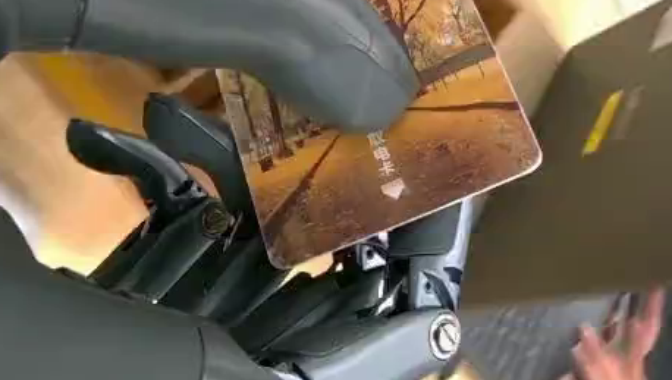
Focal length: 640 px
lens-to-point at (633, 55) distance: 533 mm.
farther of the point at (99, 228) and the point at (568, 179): The point at (568, 179).
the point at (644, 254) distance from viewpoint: 345 mm.
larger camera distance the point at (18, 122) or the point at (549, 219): The point at (549, 219).
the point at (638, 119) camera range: 450 mm.
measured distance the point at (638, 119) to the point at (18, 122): 399 mm.
